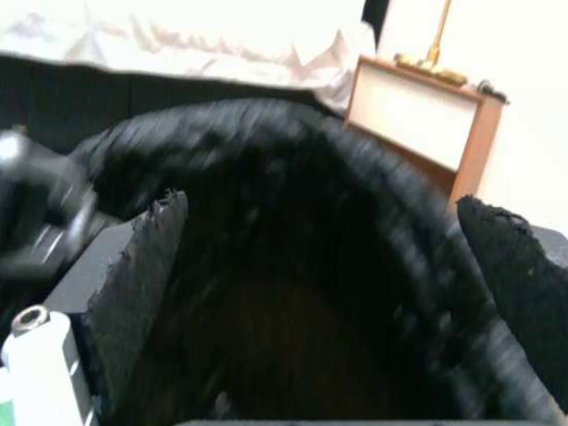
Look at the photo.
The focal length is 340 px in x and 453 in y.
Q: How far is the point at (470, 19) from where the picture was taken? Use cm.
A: Estimated at 114.6 cm.
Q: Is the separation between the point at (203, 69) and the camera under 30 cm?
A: No.
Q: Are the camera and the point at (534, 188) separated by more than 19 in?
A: Yes.
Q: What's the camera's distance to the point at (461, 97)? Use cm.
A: The camera is 87.6 cm from the point at (461, 97).
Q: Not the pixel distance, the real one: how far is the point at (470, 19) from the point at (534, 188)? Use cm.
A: 49.1 cm or so.
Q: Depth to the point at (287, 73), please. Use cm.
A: I'd estimate 87.6 cm.
